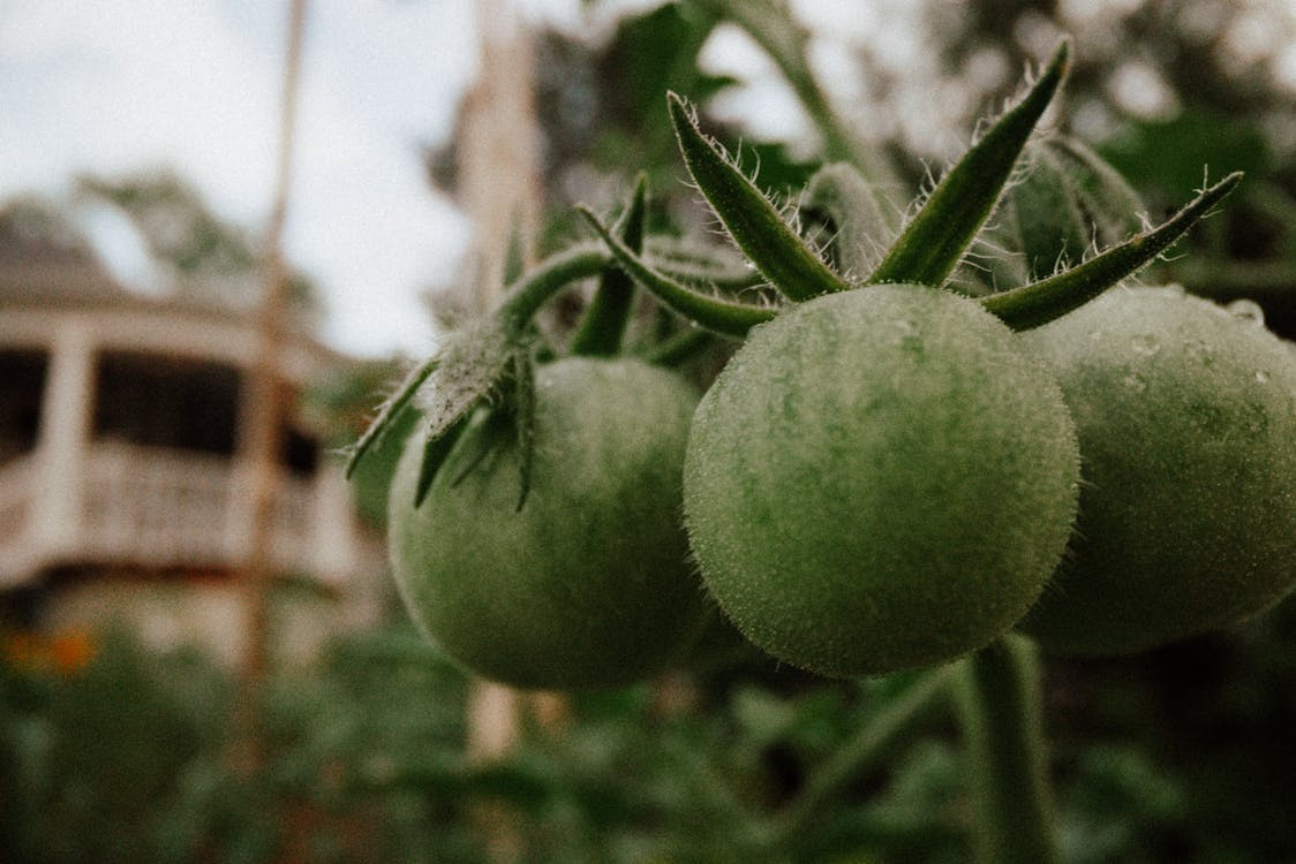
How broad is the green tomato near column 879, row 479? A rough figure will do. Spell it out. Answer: Four centimetres.
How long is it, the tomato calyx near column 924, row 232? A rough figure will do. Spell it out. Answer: Seven centimetres.
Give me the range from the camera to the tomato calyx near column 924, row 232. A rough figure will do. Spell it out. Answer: Seventeen centimetres.
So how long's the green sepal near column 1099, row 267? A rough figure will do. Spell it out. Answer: Three centimetres.
